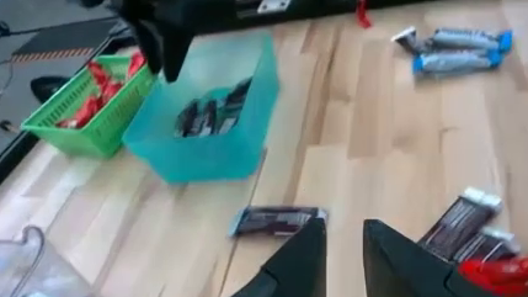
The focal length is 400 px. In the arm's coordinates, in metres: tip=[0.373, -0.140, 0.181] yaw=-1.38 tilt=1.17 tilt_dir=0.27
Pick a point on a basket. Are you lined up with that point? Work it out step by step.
Basket: pixel (92, 139)
Where the gripper would land if lowered vertically: below the image
Offset right in the image ≈ -0.292 m
Offset up in the image ≈ 0.282 m
Image right, in the arm's axes = (cos(yaw), sin(yaw)) = (cos(-1.38), sin(-1.38)) = (0.190, -0.982)
Image up, in the arm's axes = (-sin(yaw), cos(yaw)) = (0.982, 0.190)
Move = offset right × image right + offset up × image up = -0.292 × (0.190, -0.982) + 0.282 × (0.982, 0.190) = (0.221, 0.340) m
Target = tip + move = (0.373, -0.140) + (0.221, 0.340) = (0.594, 0.200) m
Length of the move = √(0.221² + 0.340²) = 0.406 m
Lined up (within 0.02 m)? 0.406 ≥ 0.02, so no
